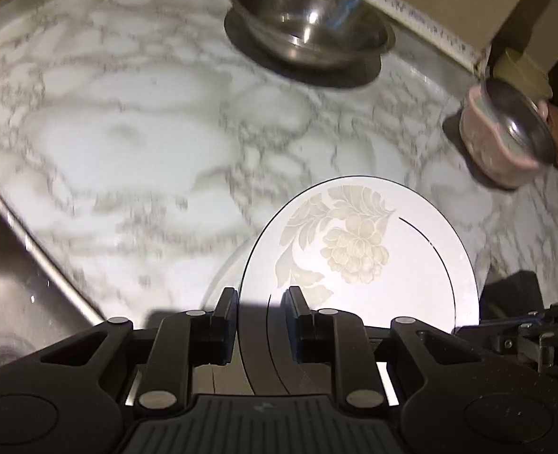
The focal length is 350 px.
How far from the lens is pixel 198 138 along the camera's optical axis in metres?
0.28

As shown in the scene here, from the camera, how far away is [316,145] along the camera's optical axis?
31.1 cm

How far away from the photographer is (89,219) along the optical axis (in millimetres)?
231

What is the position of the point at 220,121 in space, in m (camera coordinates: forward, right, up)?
(0.297, -0.051, 0.092)

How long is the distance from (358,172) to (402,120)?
0.351 ft

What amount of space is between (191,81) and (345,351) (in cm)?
30.2

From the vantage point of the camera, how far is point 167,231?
0.800 feet

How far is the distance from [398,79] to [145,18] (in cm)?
31.8

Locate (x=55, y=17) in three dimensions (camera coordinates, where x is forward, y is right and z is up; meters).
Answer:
(0.312, -0.273, 0.256)

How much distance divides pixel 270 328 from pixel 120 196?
0.16m

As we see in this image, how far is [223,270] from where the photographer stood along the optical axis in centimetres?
24.3

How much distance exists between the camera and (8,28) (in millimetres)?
286

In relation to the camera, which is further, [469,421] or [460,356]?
[460,356]

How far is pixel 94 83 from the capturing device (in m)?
0.28

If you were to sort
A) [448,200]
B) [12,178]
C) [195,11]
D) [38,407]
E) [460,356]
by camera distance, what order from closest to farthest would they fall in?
[38,407] → [460,356] → [12,178] → [448,200] → [195,11]

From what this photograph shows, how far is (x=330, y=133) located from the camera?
32.3 cm

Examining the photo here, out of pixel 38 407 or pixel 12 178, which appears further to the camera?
pixel 12 178

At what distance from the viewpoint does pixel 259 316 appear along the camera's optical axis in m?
0.16

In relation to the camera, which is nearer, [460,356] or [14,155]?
[460,356]

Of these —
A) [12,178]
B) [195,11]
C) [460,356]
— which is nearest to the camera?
[460,356]

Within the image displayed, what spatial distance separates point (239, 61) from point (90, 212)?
21.8cm

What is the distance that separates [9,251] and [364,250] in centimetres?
37.3

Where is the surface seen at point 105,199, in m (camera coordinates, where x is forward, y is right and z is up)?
(0.241, -0.129, 0.020)
